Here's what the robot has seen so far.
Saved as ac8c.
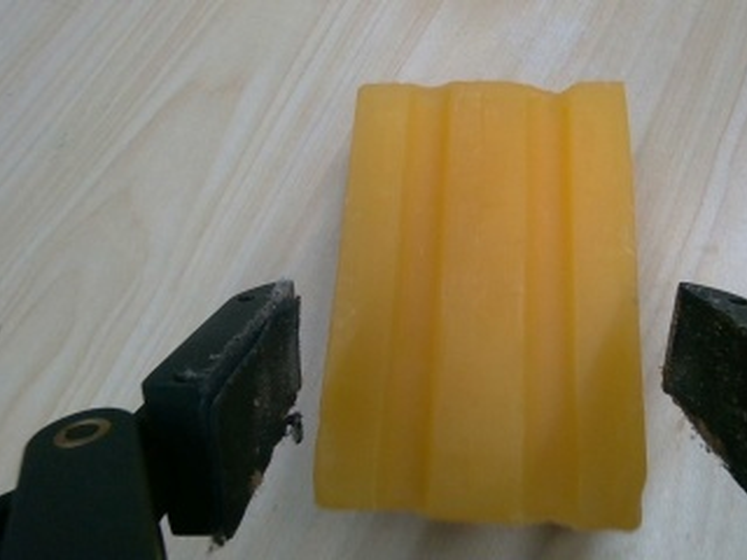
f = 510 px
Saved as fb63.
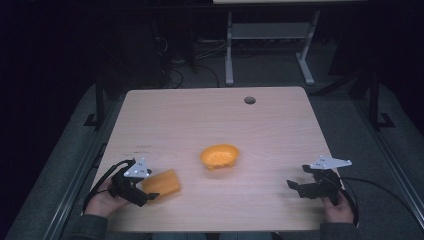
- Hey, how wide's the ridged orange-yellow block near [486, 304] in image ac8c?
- 2.7 in
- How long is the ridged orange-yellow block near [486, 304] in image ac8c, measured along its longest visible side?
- 4.1 in
